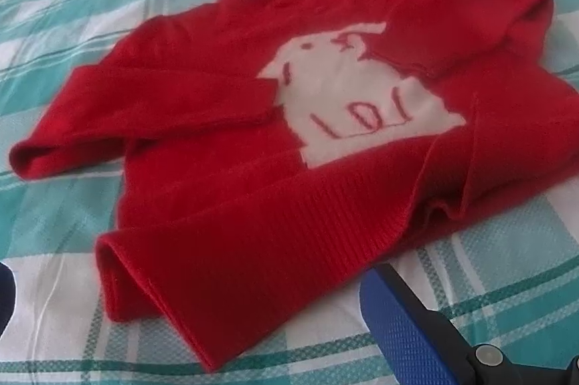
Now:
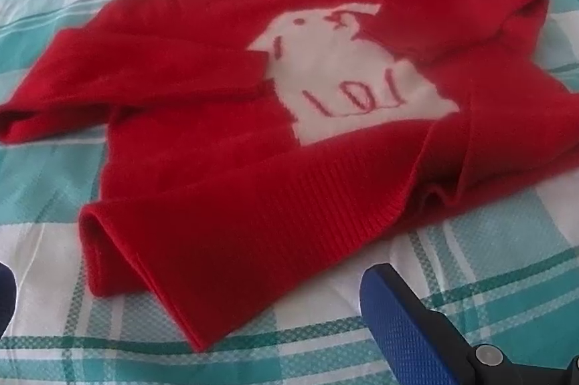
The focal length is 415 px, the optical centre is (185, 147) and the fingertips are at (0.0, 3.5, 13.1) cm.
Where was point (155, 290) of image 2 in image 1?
[167, 313]
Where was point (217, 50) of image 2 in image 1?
[227, 79]
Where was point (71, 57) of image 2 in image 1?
[87, 93]
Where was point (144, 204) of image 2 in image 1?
[155, 231]
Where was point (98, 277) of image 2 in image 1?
[115, 303]
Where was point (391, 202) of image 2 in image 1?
[396, 219]
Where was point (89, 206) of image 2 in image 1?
[104, 236]
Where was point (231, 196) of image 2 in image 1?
[240, 222]
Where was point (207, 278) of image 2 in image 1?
[218, 301]
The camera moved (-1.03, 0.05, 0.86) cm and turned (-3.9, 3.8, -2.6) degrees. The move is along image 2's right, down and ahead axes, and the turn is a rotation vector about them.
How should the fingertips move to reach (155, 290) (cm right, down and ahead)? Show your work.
Match in image 1: (167, 313)
Lens distortion: small
Corrected for the turn = (167, 313) rotated by (3.9, -3.8, 2.6) degrees = (133, 280)
Parallax in x = 133 - 155 = -22 px
Pixels from centre = 133 - 185 = -52 px
Depth = (focal length · move right - pixels from centre · move ahead) / parallax = (415 · (-1.03) - (-52) · 0.86) / (-22) = (-427.45 - (-44.72)) / (-22) = -382.73 / (-22) = 17.4 cm
Right of the camera ≈ -1.3 cm
Down from the camera ≈ 6.3 cm
From the fingertips = (right, down, depth) - fingertips = (-1.3, 6.3, 17.4) - (0.0, 3.5, 13.1) = (-1.3, 2.8, 4.3) cm
Is that point where the fingertips would close? no
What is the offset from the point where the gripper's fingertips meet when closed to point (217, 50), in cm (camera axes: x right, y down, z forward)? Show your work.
Match in image 1: (227, 79)
Lens distortion: small
Corrected for the turn = (227, 79) rotated by (3.9, -3.8, 2.6) degrees = (203, 51)
Parallax in x = 203 - 217 = -14 px
Pixels from centre = 203 - 185 = 18 px
Depth = (focal length · move right - pixels from centre · move ahead) / parallax = (415 · (-1.03) - 18 · 0.86) / (-14) = (-427.45 - 15.48) / (-14) = -442.93 / (-14) = 31.6 cm
Right of the camera ≈ 2.6 cm
Down from the camera ≈ -7.6 cm
From the fingertips = (right, down, depth) - fingertips = (2.6, -7.6, 31.6) - (0.0, 3.5, 13.1) = (2.6, -11.1, 18.5) cm
Is that point where the fingertips would close? no
